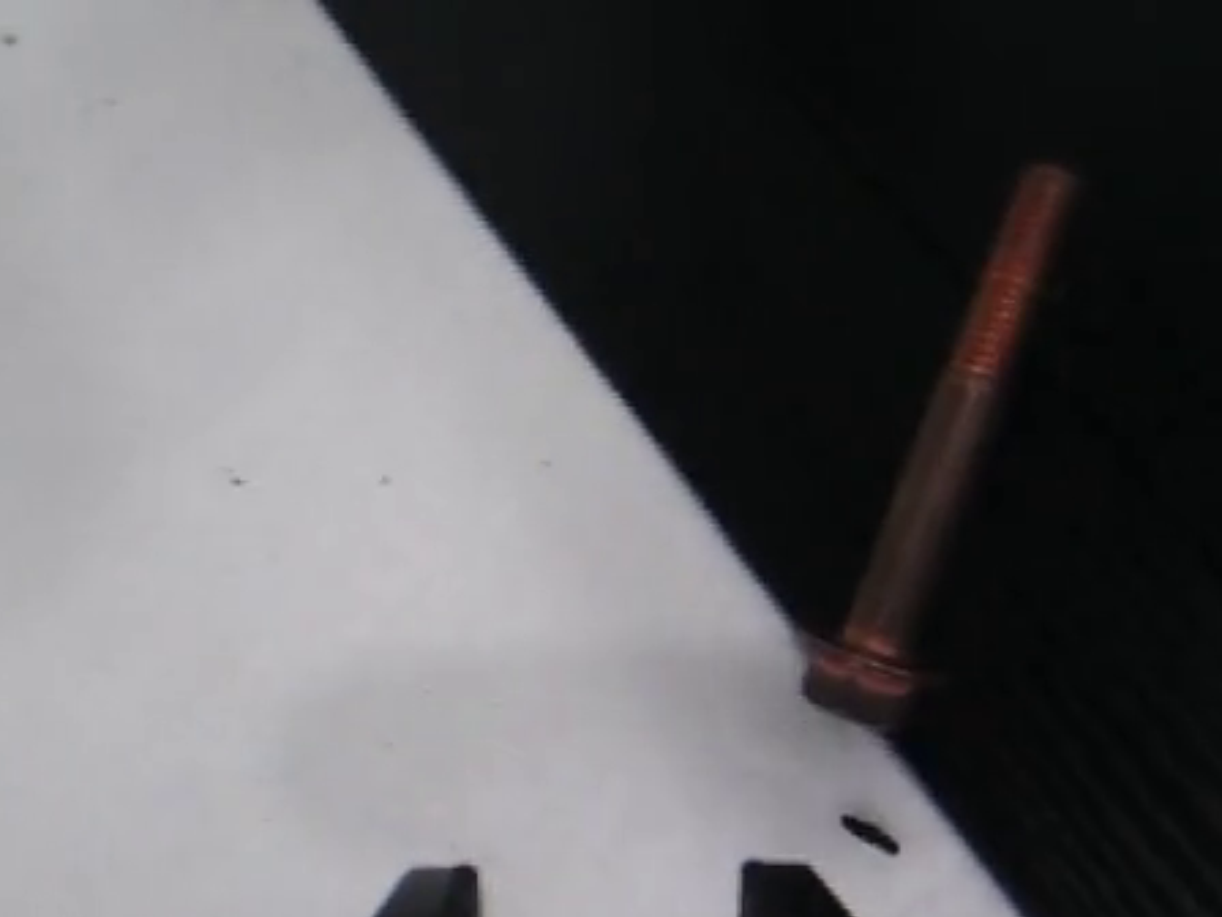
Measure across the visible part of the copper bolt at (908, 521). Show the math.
Physical size ~ 8.2 cm
Edges: (845, 717), (1018, 182)
Size in pixels = sqrt((1018 - 845)**2 + (717 - 182)**2) = 562 px
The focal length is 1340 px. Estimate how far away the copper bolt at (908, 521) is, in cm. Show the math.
Distance from the camera = focal length * physical size / size in pixels = 1340 * 8.2 / 562 = 19.6 cm
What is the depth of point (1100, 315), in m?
0.190
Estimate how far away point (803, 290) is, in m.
0.210
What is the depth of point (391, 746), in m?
0.230
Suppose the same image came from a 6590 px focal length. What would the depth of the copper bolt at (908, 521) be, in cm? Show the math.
Distance from the camera = focal length * physical size / size in pixels = 6590 * 8.2 / 562 = 96.2 cm
